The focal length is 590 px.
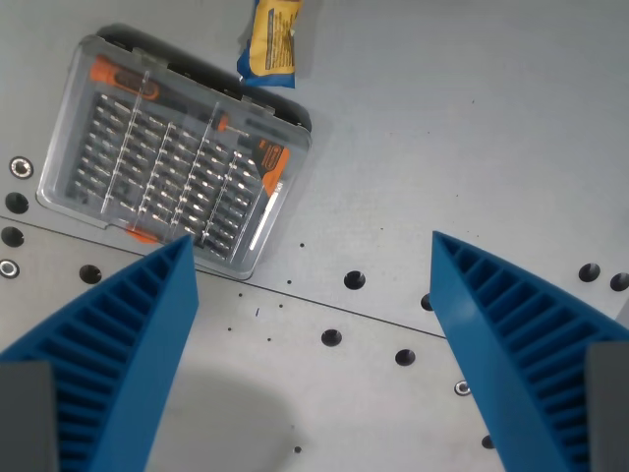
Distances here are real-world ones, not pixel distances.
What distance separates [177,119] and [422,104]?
0.585 ft

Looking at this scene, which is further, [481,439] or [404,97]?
[481,439]

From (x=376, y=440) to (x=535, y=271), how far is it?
0.718ft

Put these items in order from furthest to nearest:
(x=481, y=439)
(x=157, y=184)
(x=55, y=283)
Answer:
1. (x=481, y=439)
2. (x=55, y=283)
3. (x=157, y=184)

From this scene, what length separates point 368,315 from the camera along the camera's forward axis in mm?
519

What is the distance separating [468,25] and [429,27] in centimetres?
2.7

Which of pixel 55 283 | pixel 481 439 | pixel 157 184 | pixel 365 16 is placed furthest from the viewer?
pixel 481 439

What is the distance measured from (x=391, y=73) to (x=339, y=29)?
0.05 meters

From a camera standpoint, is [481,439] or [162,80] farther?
[481,439]

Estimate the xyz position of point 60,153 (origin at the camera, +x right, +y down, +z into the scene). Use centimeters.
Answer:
(-18.7, -6.4, 43.6)

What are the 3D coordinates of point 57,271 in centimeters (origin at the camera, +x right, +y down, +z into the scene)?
(-21.4, 2.5, 49.4)

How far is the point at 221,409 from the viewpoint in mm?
555

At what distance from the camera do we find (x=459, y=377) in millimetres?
543

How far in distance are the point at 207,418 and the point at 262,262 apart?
0.562 ft

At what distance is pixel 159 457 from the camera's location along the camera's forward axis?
0.58 metres

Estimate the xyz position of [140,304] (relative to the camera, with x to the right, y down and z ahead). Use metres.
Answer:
(-0.040, 0.014, 0.133)

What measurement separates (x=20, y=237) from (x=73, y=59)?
15.8 centimetres

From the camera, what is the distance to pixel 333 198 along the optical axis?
0.47 m

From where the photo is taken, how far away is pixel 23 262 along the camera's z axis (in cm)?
49.0

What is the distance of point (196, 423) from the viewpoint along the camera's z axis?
1.843ft

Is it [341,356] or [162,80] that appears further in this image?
[341,356]

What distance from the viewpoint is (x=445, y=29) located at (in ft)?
1.37

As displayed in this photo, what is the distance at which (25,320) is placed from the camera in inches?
20.18
